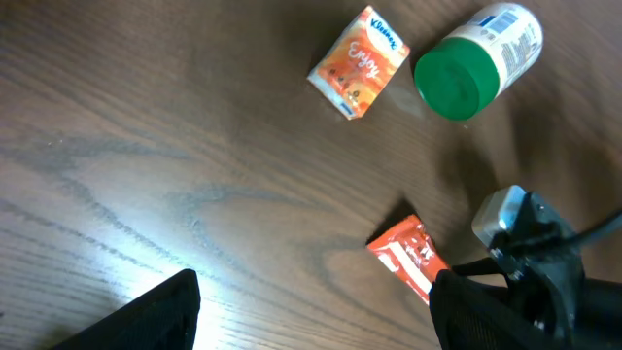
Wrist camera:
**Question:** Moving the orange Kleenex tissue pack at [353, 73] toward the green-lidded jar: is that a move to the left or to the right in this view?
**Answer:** right

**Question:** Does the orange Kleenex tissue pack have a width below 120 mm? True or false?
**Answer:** true

